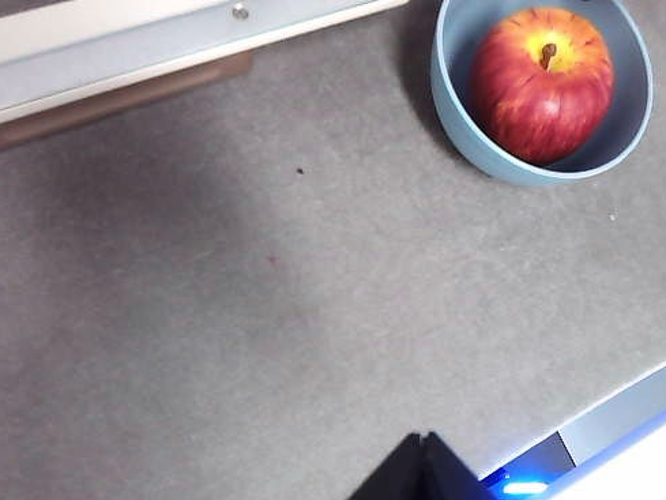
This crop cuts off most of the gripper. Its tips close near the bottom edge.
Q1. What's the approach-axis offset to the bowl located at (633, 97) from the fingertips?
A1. 23.8 cm.

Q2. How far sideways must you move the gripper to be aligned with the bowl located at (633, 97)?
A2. 10.9 cm to the right.

